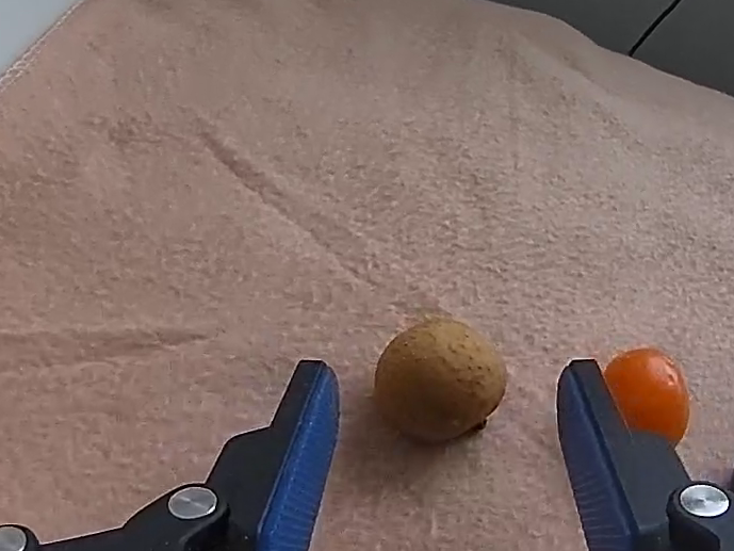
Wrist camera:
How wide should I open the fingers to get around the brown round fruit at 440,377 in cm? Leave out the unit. 2.7
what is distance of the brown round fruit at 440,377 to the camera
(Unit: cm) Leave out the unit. 13.4
